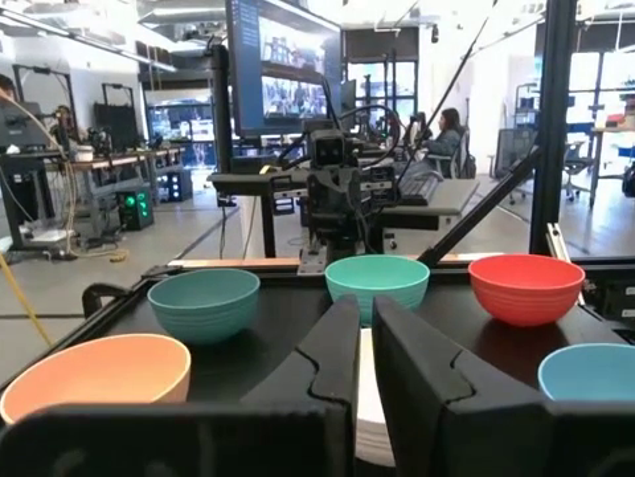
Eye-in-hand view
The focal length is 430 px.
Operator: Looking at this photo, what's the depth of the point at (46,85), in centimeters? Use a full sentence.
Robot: The distance between the lens and the point at (46,85) is 461.9 centimeters.
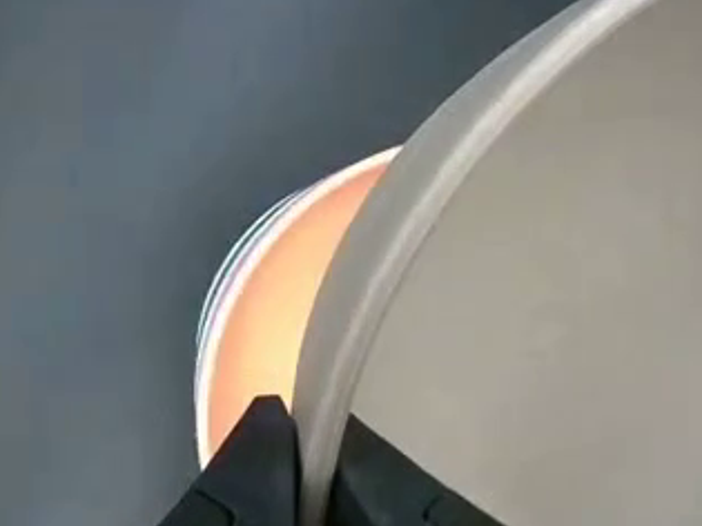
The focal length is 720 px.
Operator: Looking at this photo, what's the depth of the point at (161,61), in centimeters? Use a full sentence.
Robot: The distance between the lens and the point at (161,61) is 33.5 centimeters.
